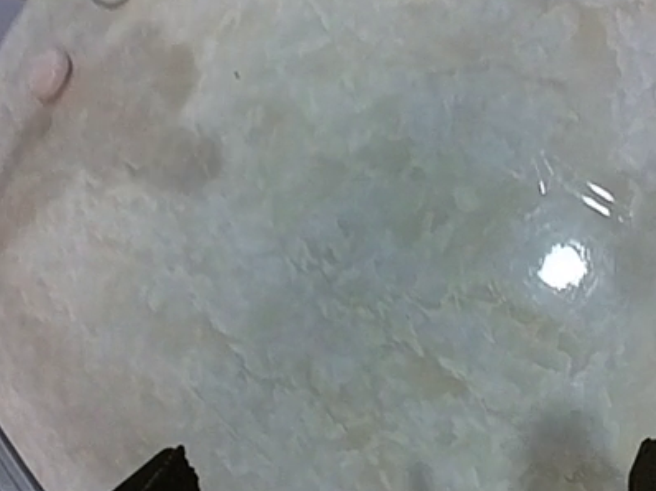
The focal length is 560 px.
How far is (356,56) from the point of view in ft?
1.145

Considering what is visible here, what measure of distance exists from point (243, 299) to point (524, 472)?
0.194m

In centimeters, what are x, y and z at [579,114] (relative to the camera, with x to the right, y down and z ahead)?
(13.9, -7.2, 28.5)

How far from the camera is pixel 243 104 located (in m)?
0.378

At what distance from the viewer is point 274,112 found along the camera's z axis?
0.366 metres

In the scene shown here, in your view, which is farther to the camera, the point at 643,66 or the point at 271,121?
the point at 271,121

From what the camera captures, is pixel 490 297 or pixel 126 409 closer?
pixel 490 297

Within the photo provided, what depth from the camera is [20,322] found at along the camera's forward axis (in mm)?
434

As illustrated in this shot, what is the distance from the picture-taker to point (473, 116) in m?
0.311

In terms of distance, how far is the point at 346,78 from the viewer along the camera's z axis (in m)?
0.349

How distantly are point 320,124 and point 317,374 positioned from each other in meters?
0.153

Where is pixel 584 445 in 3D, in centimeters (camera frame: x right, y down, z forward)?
(12.7, 10.6, 25.5)

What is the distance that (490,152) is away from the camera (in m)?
0.303

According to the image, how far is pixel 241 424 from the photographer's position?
33.4 centimetres

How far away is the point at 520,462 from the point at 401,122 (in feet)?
0.671

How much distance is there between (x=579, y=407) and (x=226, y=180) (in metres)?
0.257

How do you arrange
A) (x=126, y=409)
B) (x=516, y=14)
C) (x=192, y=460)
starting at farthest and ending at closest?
1. (x=126, y=409)
2. (x=192, y=460)
3. (x=516, y=14)

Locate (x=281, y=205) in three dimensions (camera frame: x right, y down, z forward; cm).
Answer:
(-2.9, -2.5, 35.0)

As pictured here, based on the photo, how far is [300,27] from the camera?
37.2cm

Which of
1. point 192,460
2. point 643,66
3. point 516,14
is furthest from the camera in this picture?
point 192,460

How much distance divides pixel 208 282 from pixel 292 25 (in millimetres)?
186

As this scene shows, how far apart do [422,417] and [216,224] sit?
179mm

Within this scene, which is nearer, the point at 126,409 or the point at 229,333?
the point at 229,333
